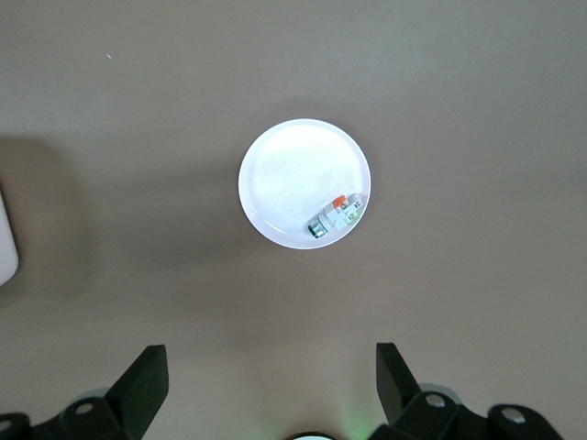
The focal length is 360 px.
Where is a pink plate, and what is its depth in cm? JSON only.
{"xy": [275, 182], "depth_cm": 50.9}
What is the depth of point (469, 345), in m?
0.587
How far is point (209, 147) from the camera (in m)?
0.499
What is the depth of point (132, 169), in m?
0.510
